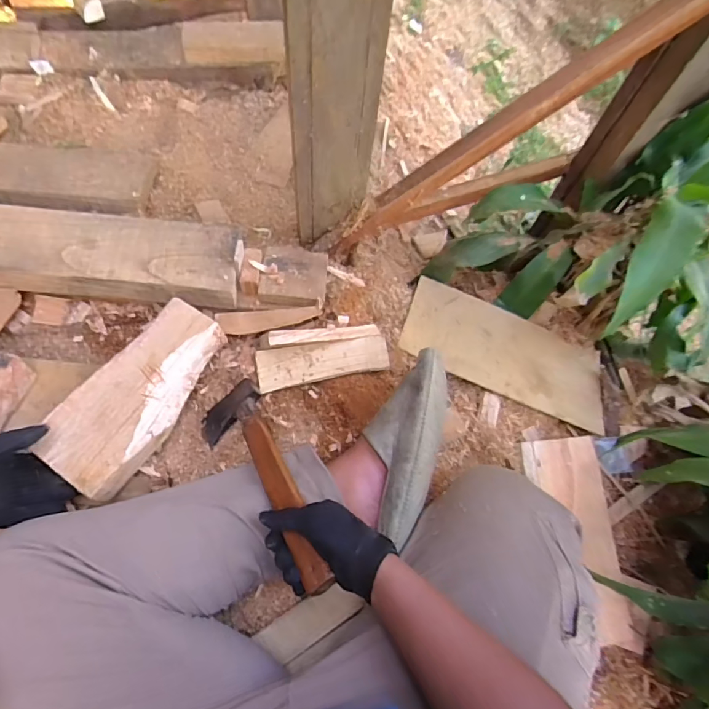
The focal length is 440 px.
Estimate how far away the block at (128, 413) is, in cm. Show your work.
Edge pixels: (207, 316), (61, 477)
Actual span ≈ 30.5 cm
Span in pixels = √((207 - 61)² + (477 - 316)²) = 217 px
Distance = focal length × actual span / span in pixels = 440 × 30.5 / 217 = 61.8 cm
